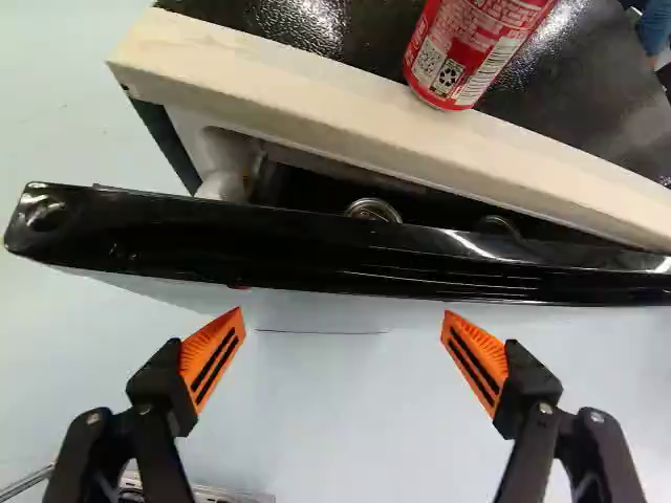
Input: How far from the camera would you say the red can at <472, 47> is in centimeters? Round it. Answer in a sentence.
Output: The depth of the red can at <472, 47> is 13 cm.
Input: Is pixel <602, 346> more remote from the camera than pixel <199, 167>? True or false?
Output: True
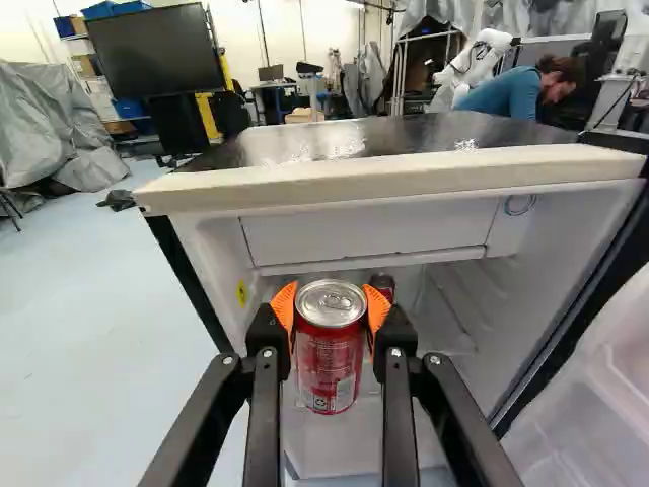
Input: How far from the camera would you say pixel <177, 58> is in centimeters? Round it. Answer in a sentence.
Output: The depth of pixel <177, 58> is 297 cm.
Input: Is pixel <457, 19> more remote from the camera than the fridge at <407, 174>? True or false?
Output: True
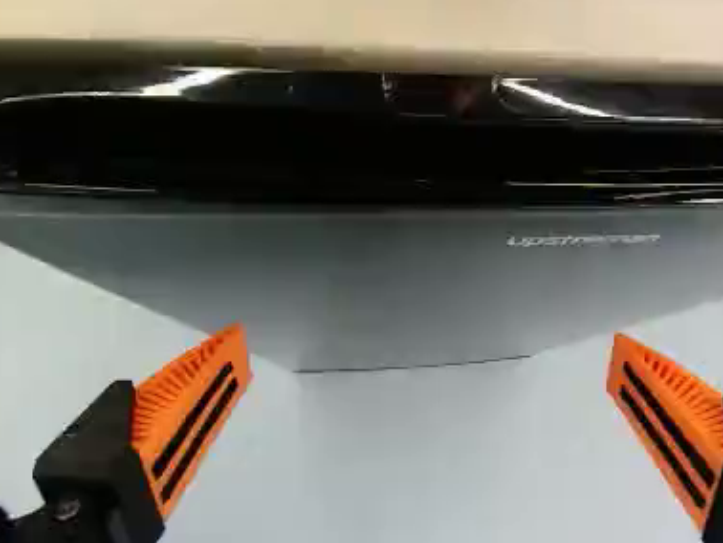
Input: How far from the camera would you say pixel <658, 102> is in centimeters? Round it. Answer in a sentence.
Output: The depth of pixel <658, 102> is 14 cm.
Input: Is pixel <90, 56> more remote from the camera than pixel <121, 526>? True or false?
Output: True
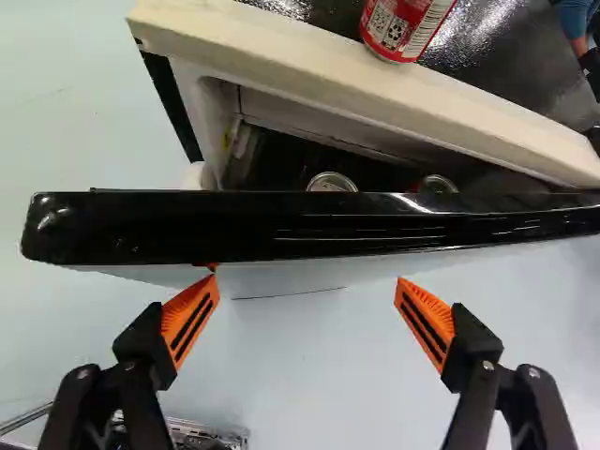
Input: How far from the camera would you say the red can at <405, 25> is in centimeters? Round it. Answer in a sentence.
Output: The depth of the red can at <405, 25> is 16 cm.
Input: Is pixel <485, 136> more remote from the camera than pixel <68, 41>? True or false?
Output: False
